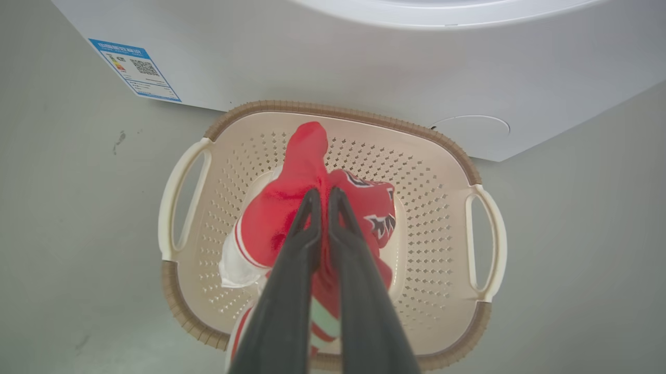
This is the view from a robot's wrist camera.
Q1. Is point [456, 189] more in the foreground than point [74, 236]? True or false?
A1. true

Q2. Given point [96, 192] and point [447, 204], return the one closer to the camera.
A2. Point [447, 204] is in front.

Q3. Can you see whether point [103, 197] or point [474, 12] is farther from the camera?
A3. It would be point [103, 197].

